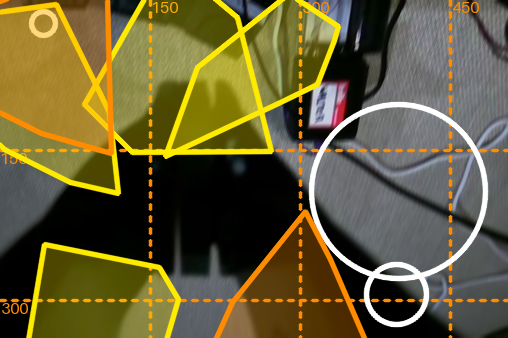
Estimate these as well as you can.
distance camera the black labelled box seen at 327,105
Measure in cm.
62.3 centimeters

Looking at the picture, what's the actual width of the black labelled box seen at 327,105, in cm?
9.9 centimeters

